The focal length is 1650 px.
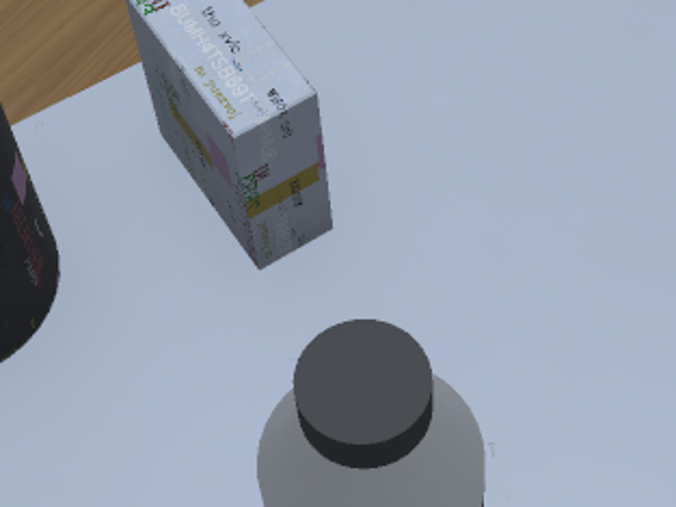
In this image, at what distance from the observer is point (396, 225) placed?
1.757ft

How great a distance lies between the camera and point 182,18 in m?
0.49

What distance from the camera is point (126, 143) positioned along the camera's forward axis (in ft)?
1.83

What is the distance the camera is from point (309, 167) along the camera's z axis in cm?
49.9

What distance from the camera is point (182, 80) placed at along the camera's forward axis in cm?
48.5

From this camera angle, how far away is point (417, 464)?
0.36 meters
